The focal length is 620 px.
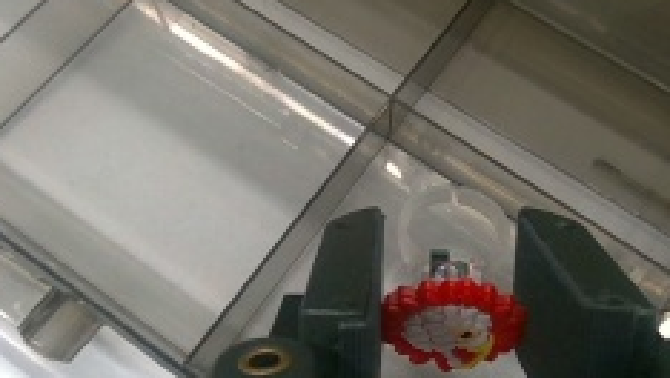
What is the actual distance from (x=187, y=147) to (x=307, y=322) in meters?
0.082

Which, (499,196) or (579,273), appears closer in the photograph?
(579,273)

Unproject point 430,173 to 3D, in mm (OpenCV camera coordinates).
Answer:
(22, -4, 142)

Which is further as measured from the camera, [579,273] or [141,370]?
[141,370]

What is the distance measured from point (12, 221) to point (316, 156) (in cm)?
6.6

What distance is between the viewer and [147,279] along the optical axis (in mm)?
132

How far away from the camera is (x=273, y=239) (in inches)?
5.34

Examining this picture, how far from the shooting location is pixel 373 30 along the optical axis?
156 millimetres

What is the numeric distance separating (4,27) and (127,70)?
0.032 metres

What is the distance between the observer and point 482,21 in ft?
0.514

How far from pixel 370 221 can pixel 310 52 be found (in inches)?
2.70

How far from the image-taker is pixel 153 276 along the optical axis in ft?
0.433

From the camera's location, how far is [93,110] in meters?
0.147

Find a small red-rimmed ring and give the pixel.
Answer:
[453, 322]

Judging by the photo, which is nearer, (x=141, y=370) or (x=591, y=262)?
(x=591, y=262)

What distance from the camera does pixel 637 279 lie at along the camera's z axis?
0.435 feet

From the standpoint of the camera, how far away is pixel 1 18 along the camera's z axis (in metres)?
0.157

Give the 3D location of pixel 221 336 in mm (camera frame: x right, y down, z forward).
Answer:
(-23, 30, 127)
